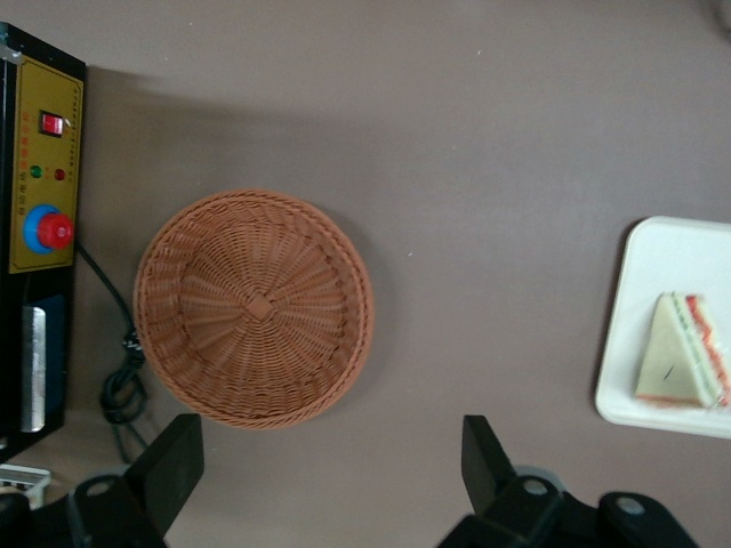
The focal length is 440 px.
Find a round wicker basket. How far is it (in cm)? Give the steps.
Location: (255, 297)
Opposite edges: (135, 309), (372, 309)
Size in pixels = 372 - 135 = 237 px
Physical size ≈ 28.9 cm
Depth = focal length * physical size / size in pixels = 440 * 28.9 / 237 = 53.7 cm
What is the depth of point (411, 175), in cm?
55.2
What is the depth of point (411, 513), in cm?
61.3
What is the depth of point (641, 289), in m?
0.553
